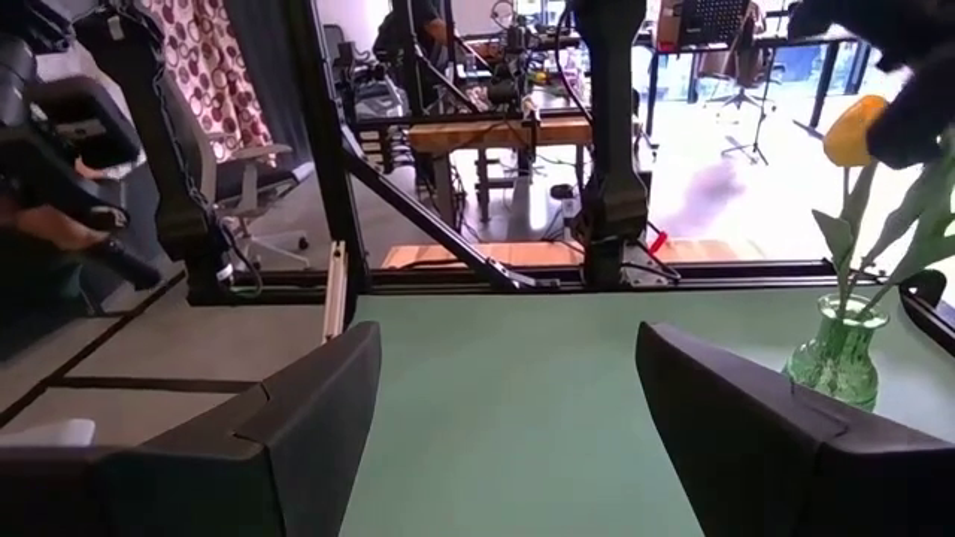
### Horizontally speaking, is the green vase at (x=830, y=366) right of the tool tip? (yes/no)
yes

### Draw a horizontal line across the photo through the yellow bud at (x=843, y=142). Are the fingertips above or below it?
below

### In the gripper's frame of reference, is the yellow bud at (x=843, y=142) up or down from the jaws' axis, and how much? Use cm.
up 2.1 centimeters

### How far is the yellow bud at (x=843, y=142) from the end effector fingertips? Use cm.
31.5 centimeters

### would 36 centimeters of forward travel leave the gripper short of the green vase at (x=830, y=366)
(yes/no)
no

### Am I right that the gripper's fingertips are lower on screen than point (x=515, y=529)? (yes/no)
no

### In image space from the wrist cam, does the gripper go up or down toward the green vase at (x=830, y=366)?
down

